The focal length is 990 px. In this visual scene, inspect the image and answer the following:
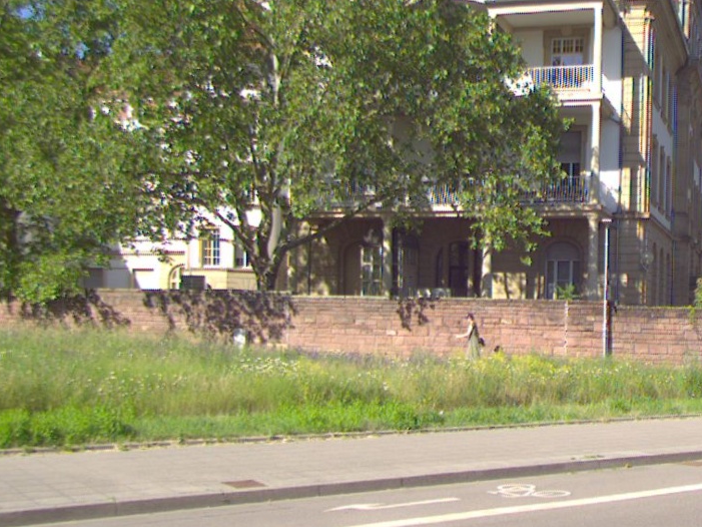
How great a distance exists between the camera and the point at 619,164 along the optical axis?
41586 millimetres

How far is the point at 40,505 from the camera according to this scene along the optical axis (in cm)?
863

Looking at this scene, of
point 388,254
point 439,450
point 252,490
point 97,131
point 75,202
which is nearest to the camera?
point 252,490

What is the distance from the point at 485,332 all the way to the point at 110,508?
874 inches

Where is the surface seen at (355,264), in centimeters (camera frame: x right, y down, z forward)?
(33, 3, 4672)

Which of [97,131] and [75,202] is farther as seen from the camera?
[75,202]

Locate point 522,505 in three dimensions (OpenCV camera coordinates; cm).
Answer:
(162, 220, 917)

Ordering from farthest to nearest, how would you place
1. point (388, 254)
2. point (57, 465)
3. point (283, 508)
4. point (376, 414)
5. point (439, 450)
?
point (388, 254), point (376, 414), point (439, 450), point (57, 465), point (283, 508)

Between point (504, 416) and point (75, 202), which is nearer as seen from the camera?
point (504, 416)

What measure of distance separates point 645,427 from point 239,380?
249 inches

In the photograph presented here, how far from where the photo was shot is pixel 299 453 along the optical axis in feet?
38.4

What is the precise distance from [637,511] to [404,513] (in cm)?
211

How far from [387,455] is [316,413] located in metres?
2.18

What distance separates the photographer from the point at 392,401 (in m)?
14.6

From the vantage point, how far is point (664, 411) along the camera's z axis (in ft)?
55.6

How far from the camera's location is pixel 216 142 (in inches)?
1339

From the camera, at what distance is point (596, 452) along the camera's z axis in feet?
40.2

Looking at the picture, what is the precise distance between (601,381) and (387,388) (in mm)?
4998

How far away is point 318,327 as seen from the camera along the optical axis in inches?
1281

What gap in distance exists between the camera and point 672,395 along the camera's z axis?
19177mm

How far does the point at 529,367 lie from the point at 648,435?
4989 mm

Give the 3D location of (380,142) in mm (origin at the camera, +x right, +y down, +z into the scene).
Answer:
(1165, -4133, 36468)

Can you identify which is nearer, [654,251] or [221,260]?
[654,251]
